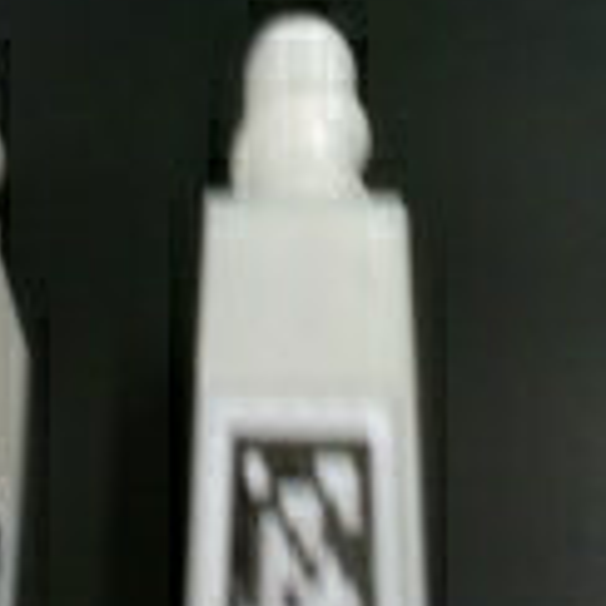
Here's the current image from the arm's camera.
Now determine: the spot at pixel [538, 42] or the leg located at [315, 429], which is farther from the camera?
the spot at pixel [538, 42]
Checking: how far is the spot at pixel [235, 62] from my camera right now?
around 16.5 cm
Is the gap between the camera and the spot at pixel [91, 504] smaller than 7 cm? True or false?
false
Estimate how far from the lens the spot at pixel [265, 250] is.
around 11.8 cm
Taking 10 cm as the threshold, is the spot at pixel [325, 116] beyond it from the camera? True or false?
true
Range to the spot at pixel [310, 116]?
around 13.3 cm
